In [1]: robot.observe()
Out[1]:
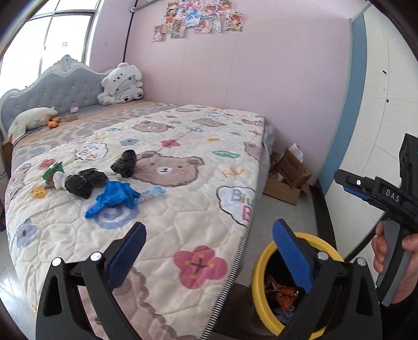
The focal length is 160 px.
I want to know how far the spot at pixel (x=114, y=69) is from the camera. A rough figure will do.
I'd estimate 1.50 m.

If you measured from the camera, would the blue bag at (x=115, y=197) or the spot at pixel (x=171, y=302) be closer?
The closer one is the spot at pixel (x=171, y=302).

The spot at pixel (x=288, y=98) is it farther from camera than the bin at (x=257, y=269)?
yes

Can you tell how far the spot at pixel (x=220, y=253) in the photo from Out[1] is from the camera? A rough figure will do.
That's 0.26 m.

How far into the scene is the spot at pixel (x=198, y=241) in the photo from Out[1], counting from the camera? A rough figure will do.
It's roughly 0.27 m from the lens.

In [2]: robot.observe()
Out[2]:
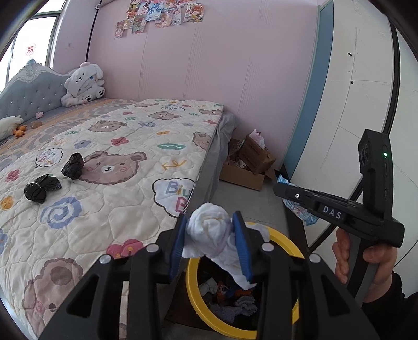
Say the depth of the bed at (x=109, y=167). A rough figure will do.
Approximately 0.42 m.

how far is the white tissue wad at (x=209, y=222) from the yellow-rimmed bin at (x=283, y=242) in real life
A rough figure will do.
Looks like 0.33 m.

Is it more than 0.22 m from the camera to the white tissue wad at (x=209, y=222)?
no

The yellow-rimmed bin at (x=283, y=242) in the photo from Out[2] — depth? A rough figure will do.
0.35 m or so.

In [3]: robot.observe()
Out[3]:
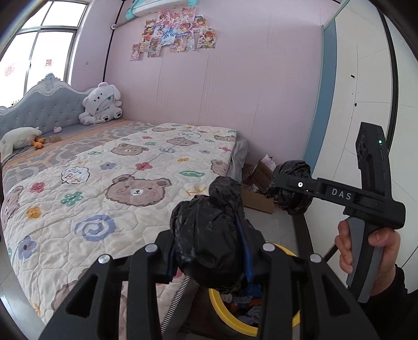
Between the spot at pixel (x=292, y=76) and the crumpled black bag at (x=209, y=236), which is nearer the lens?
The crumpled black bag at (x=209, y=236) is nearer.

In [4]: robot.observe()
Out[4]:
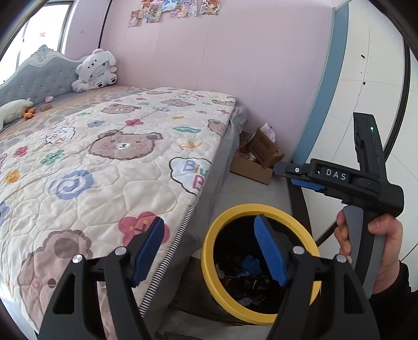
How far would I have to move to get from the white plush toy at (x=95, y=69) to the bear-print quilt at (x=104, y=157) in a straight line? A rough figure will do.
Approximately 2.02 m.

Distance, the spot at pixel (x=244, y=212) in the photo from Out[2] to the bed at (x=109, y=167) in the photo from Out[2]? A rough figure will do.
Looks like 1.00 m.

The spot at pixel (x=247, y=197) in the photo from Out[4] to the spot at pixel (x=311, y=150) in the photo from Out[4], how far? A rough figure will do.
Somewhere around 0.70 m.

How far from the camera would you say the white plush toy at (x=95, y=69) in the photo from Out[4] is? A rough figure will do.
Somewhere near 1.30 m.

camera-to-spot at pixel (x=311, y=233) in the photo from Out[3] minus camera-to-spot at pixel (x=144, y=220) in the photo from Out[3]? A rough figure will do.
Around 0.55 m, I think.

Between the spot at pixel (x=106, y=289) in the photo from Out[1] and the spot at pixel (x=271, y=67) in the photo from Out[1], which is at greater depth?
I'd go with the spot at pixel (x=271, y=67) in the photo from Out[1].

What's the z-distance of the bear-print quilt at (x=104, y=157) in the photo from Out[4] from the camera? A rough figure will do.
Approximately 0.36 m.

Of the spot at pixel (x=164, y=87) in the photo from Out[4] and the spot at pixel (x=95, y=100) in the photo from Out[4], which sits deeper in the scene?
The spot at pixel (x=164, y=87) in the photo from Out[4] is farther.

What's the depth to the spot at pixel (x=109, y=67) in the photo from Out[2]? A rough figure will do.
It's 1.47 m away.

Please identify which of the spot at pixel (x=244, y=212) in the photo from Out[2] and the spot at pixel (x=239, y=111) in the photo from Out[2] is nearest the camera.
The spot at pixel (x=244, y=212) in the photo from Out[2] is in front.

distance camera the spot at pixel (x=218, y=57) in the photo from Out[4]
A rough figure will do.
Close to 1.29 m.

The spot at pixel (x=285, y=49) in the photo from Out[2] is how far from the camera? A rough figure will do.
That's 1.05 m.

